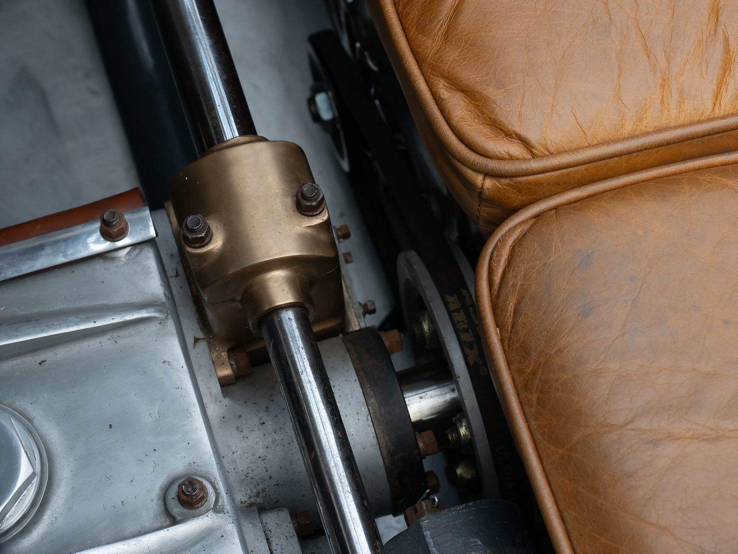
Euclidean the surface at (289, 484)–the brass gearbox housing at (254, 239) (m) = 0.131
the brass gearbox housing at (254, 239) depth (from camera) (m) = 0.598
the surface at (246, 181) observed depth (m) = 0.608
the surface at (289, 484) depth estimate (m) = 0.665
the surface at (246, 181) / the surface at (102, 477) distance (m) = 0.149
